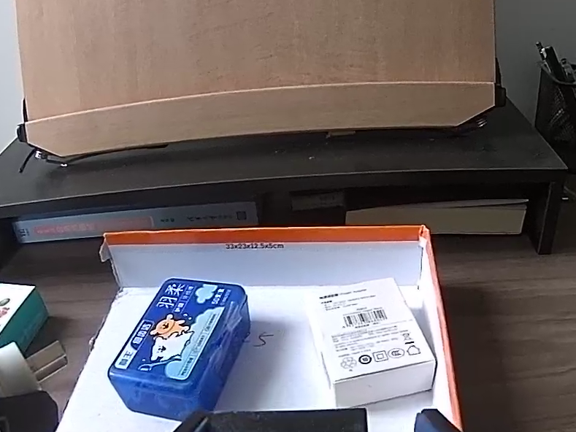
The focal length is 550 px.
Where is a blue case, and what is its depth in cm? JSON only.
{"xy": [172, 368], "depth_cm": 28.8}
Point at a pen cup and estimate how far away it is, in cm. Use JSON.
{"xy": [574, 114], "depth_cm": 46.4}
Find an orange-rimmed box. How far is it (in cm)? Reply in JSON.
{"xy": [278, 371], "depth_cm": 32.4}
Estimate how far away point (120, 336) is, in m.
0.358
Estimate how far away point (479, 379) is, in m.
0.311
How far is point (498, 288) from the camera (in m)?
0.373
